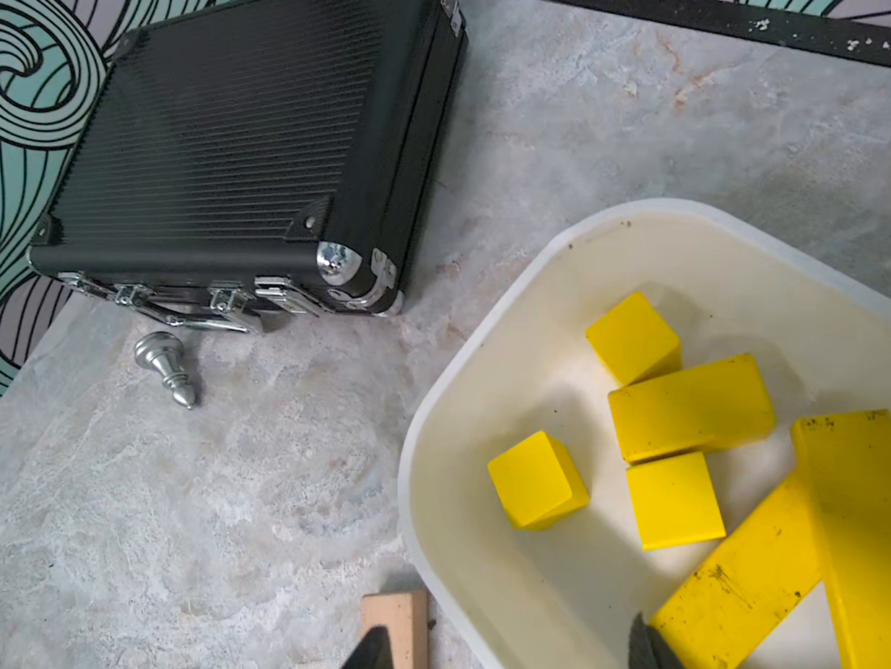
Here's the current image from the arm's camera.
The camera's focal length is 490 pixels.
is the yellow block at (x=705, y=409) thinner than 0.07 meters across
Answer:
Yes.
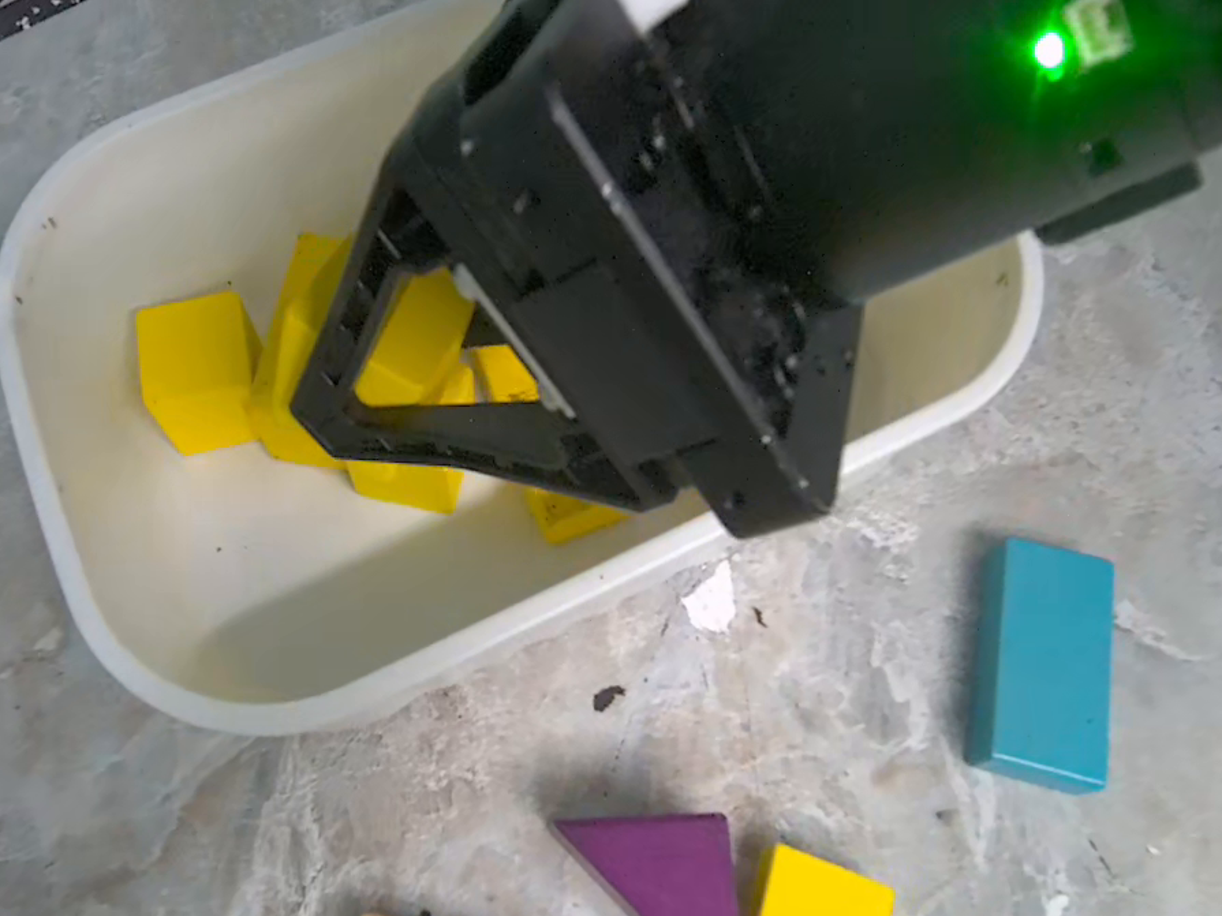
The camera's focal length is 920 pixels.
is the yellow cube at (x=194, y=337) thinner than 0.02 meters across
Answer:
No.
